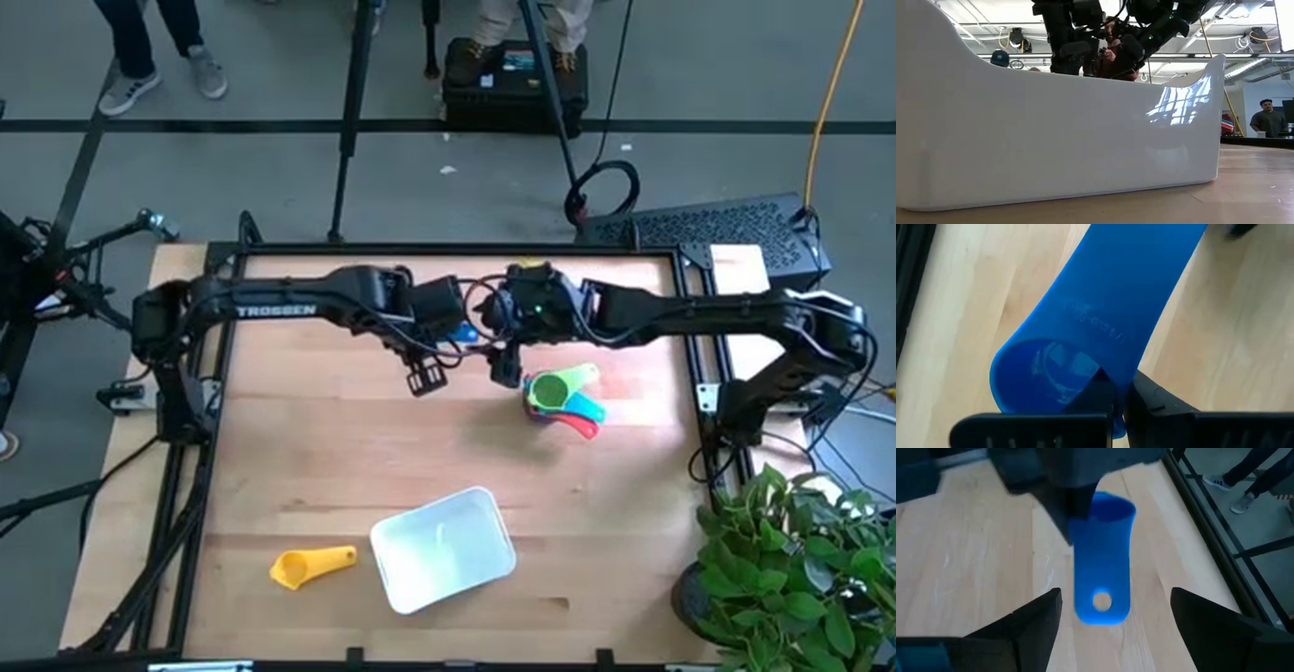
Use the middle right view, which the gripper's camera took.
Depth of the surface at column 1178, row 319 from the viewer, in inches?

8.6 inches

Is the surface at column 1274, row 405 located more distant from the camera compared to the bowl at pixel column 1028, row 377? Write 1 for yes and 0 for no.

1

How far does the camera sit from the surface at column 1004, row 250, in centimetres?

23.4 centimetres

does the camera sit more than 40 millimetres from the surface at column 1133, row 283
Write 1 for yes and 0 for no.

1

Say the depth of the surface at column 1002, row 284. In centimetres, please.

23.7 centimetres

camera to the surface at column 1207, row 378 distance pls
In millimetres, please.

219 millimetres

